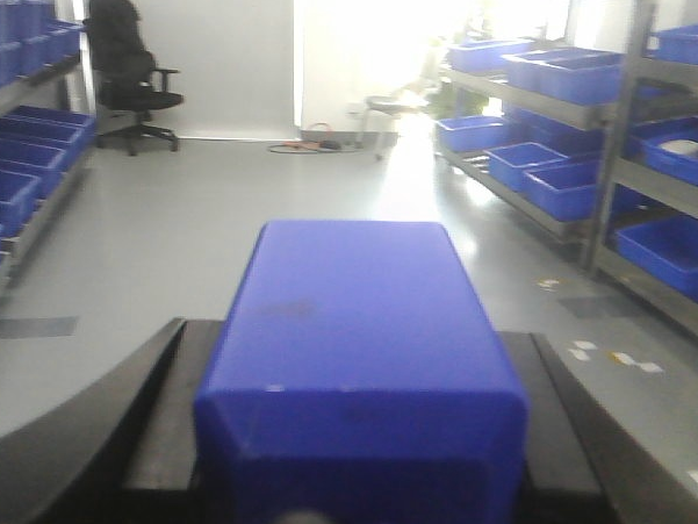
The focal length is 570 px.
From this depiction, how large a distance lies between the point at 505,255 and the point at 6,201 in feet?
7.001

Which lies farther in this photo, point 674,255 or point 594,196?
point 594,196

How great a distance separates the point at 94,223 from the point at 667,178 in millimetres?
2524

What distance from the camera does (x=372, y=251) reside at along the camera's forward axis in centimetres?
11.0

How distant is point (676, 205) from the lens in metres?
2.166

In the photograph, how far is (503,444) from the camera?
0.073 meters

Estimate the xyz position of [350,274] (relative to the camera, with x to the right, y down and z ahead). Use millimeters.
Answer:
(0, 2, 101)

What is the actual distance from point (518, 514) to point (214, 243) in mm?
2678

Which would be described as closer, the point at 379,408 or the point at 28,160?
the point at 379,408

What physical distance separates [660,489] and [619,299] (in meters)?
2.546

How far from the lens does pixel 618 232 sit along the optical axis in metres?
2.455

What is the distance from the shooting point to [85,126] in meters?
3.238

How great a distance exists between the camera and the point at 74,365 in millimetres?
1772

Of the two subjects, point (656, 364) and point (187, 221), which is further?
point (187, 221)

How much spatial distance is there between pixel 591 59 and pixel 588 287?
3.803ft

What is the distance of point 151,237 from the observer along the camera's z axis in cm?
270.8

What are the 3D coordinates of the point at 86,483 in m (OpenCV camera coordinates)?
(-0.030, 0.025, 0.067)

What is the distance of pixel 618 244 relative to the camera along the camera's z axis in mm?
2474

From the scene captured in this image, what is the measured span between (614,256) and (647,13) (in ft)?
3.175

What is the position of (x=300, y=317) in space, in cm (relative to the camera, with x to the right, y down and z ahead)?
(-0.7, 0.8, 8.8)

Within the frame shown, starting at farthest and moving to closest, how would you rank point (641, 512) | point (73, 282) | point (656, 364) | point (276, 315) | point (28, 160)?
point (28, 160), point (73, 282), point (656, 364), point (276, 315), point (641, 512)

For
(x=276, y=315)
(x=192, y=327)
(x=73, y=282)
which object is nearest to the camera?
(x=276, y=315)

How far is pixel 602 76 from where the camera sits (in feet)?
8.412
